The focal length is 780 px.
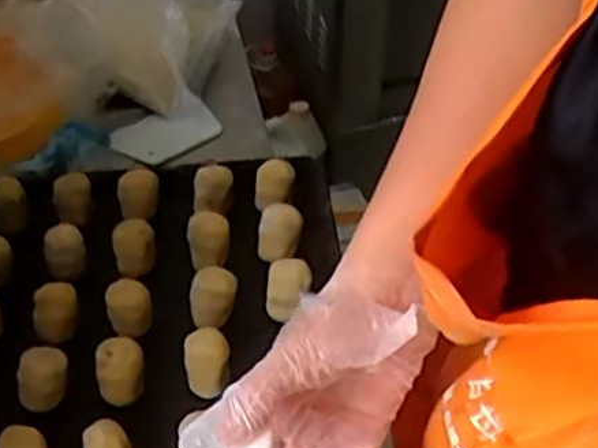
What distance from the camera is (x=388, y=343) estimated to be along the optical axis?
413mm

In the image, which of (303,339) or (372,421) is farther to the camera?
(372,421)

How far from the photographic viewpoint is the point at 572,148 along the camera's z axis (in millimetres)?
287

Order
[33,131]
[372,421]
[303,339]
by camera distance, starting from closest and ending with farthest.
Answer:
1. [303,339]
2. [372,421]
3. [33,131]

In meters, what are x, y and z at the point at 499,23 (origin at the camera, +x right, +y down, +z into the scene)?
(0.101, -0.101, 0.437)

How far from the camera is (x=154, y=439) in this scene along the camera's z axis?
2.134ft

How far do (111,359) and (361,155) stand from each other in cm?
139.8

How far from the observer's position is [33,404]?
63.4 centimetres

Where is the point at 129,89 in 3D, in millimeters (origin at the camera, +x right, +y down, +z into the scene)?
(-231, -180, 1062)

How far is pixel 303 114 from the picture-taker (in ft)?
6.39

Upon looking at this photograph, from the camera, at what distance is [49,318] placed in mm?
689

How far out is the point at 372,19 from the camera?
1.71 meters

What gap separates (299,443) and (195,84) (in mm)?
733

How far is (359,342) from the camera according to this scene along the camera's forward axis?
1.342 ft

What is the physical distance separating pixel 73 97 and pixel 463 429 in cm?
70.9

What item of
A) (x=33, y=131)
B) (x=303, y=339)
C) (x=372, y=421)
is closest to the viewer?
(x=303, y=339)

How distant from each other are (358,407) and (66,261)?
418 millimetres

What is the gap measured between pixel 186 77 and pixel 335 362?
0.76 m

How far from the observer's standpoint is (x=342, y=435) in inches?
17.56

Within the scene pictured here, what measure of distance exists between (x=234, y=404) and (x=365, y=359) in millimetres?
75

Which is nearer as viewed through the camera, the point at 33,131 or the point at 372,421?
the point at 372,421

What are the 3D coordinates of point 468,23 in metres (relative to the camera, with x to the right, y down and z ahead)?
(0.088, -0.104, 0.447)
